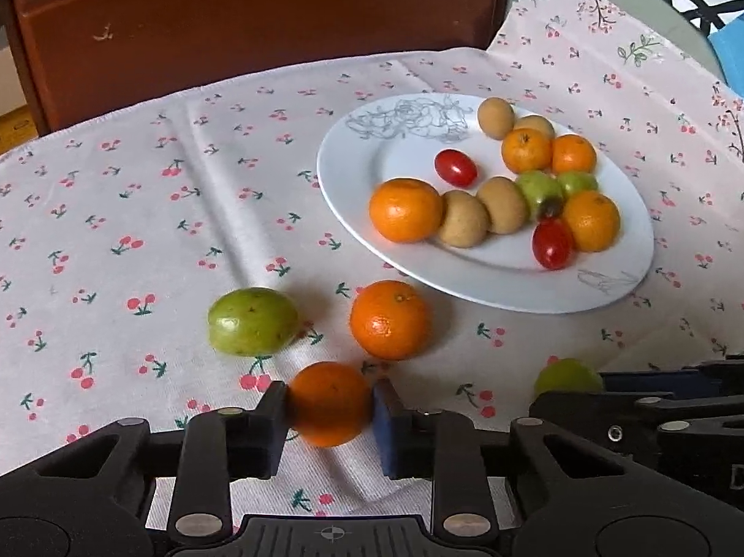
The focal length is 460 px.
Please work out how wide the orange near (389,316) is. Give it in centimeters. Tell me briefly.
Maybe 3.1 cm.
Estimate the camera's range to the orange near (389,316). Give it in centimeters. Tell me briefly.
Around 17.0 cm.
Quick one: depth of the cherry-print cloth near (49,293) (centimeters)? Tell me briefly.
20.1 cm.
